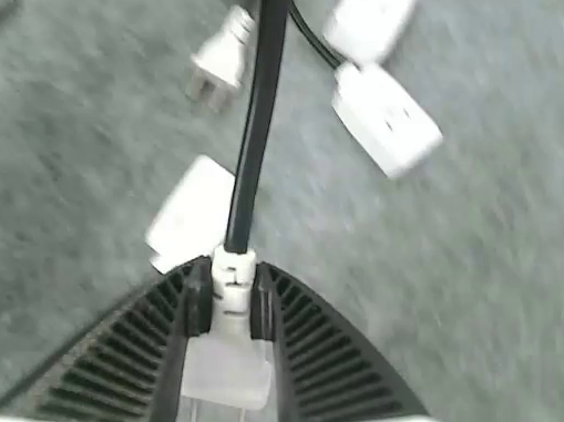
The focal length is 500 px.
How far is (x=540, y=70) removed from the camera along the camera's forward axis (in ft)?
0.959

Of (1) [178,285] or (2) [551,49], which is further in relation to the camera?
(2) [551,49]

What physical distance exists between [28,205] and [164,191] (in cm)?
6.4

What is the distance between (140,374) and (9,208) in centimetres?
17.9

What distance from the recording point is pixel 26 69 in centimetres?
24.0

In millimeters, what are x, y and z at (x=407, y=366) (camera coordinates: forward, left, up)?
(264, -65, -80)

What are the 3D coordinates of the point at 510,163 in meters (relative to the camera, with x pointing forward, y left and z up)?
(0.284, -0.128, 0.027)

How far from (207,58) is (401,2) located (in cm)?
10.4

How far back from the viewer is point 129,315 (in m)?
0.103

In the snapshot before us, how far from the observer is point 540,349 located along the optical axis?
27.8 cm

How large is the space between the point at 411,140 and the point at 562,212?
0.353 ft

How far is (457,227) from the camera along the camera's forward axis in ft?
0.902

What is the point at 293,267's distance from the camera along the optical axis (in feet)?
0.843

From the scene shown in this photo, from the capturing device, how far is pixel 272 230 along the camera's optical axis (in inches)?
10.08

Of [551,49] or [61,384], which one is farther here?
[551,49]

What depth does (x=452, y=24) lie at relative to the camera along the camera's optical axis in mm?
284

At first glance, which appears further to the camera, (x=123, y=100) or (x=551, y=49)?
(x=551, y=49)

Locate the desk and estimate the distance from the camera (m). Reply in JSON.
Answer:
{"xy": [475, 294], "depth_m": 0.274}
